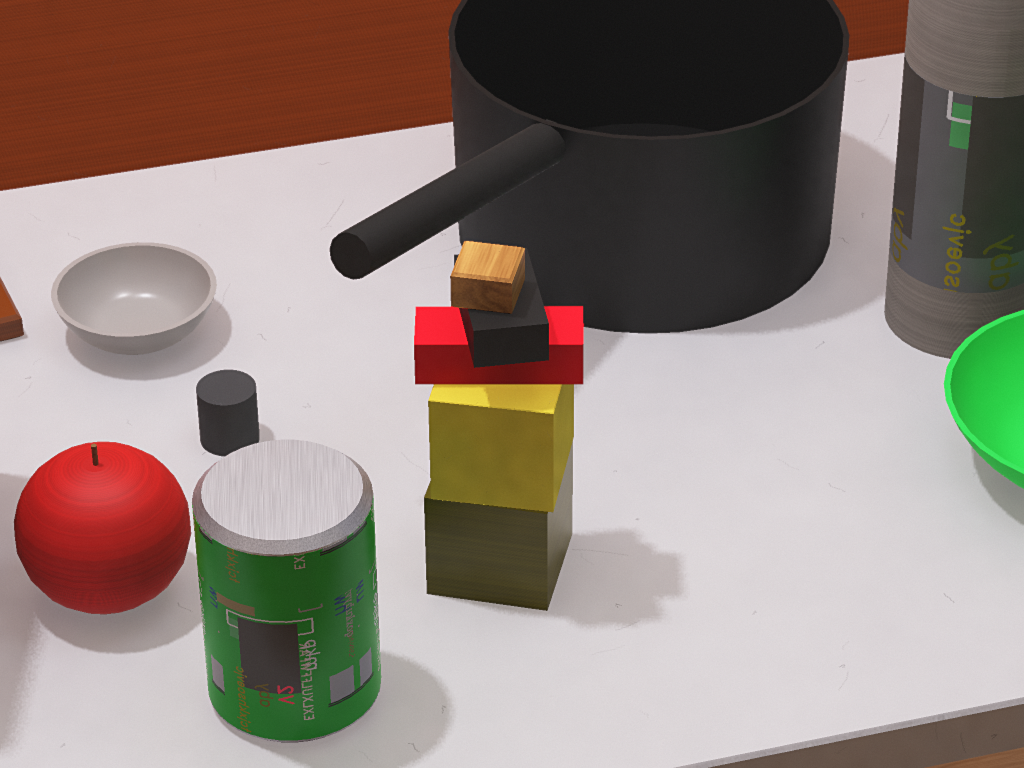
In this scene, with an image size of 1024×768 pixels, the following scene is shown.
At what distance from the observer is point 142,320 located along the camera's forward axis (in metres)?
1.54

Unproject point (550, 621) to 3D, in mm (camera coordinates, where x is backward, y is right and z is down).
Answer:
(-1364, 17, 104)

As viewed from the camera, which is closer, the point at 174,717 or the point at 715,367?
the point at 174,717

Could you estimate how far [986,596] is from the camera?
137.6cm

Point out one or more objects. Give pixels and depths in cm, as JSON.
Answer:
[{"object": "cylinder", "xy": [227, 411], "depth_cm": 144.5}, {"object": "bowl", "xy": [134, 296], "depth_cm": 155.7}]

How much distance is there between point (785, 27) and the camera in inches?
63.60

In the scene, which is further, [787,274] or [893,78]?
[893,78]

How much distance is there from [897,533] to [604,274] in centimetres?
20.8

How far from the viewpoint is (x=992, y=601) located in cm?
137.3

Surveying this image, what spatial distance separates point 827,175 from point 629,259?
0.12 metres

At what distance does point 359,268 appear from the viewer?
1354mm

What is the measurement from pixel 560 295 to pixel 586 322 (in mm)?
19

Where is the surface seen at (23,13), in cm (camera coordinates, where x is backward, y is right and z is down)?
(-181.6, -28.6, -21.7)

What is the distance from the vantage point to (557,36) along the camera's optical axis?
1646 millimetres

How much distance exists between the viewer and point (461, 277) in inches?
50.67

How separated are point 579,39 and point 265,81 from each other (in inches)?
11.80

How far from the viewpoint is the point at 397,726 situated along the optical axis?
51.60 inches

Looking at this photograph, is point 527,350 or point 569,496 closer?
point 527,350
